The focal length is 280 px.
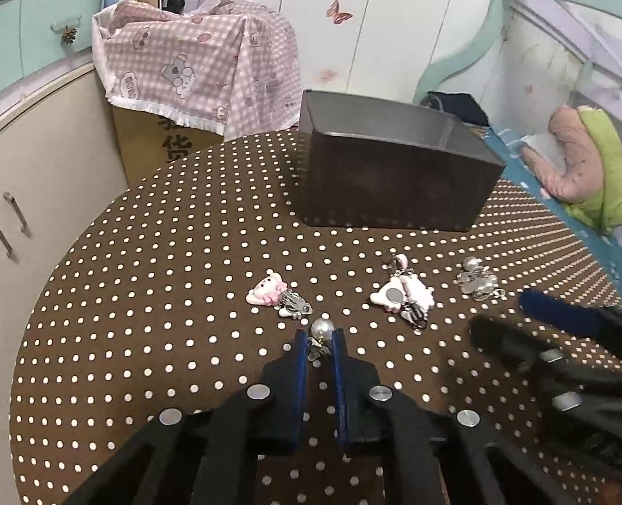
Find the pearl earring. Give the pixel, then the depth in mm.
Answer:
(321, 328), 134 mm

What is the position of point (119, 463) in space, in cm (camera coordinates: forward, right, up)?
(4.2, -4.6, -4.8)

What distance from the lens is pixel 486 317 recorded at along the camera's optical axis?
0.368ft

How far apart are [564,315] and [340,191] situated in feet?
0.53

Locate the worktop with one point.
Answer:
(136, 326)

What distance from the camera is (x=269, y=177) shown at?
22.9 cm

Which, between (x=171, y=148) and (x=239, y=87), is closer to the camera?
(x=239, y=87)

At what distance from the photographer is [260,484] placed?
0.09 metres

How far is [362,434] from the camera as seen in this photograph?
0.06 metres

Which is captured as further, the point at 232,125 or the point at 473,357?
the point at 232,125

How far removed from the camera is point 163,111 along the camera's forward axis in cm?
62.3

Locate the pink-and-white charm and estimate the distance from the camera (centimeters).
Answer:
(401,295), 15.3 centimeters

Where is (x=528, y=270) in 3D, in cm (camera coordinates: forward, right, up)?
(19.3, 18.7, -1.3)

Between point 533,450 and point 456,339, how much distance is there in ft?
0.29

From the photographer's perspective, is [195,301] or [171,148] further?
[171,148]

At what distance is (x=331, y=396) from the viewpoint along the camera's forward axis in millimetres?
118

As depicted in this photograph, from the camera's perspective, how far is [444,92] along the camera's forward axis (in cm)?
127.8

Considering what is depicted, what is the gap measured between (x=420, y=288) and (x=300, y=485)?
0.404 feet

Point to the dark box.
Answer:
(395,178)

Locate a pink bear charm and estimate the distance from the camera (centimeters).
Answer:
[268, 291], 14.7 centimeters

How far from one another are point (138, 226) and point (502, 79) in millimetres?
1882

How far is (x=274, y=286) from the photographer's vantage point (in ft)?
0.49
